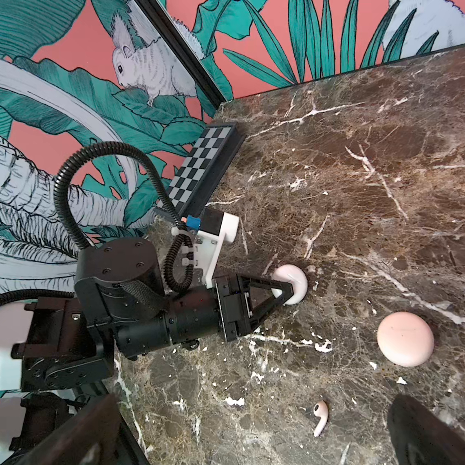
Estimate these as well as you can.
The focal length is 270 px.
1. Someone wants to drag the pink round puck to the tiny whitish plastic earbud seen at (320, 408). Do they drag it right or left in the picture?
Left
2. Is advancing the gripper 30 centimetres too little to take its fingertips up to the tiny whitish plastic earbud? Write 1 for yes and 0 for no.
0
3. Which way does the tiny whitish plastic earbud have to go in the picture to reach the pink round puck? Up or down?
Up
